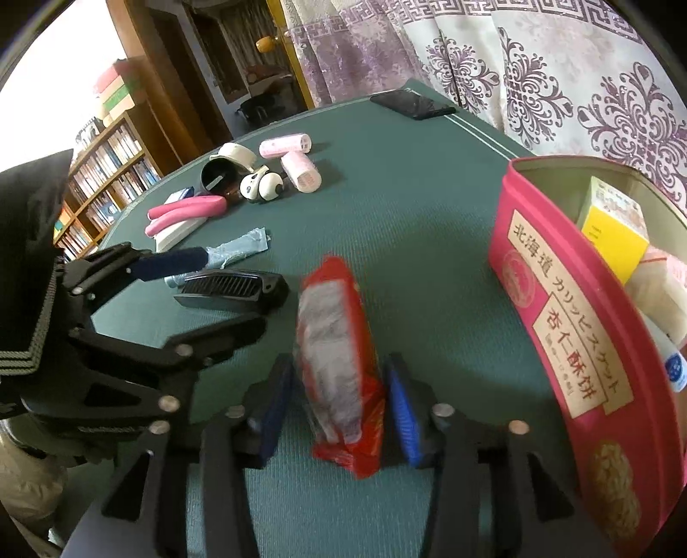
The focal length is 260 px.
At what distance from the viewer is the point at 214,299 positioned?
170 mm

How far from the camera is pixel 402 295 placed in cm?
14.8

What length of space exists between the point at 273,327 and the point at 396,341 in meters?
0.075

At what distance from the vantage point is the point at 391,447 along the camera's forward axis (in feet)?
0.333

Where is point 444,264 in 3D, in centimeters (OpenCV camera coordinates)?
(6.5, -1.7, 15.4)

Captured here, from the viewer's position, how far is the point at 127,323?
0.688ft

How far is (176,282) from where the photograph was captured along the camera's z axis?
20.0 centimetres

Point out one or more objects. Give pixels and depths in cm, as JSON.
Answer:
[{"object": "pink rectangular biscuit tin", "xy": [558, 326], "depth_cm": 7.8}, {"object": "red foil snack packet", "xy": [339, 365], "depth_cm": 10.0}]

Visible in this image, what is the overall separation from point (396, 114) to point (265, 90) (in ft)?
10.169

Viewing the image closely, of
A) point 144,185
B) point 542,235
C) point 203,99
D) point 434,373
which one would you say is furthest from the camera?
point 203,99

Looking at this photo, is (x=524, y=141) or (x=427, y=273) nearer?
(x=427, y=273)

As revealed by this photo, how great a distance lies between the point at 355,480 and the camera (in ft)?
0.315

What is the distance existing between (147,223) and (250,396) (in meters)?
0.428

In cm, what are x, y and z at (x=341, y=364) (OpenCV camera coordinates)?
(0.1, 2.8, 10.1)

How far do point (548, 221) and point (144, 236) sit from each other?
18.18 inches

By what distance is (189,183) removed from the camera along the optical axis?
1.279 feet

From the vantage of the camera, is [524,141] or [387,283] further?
[524,141]

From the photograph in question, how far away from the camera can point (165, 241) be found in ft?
0.843
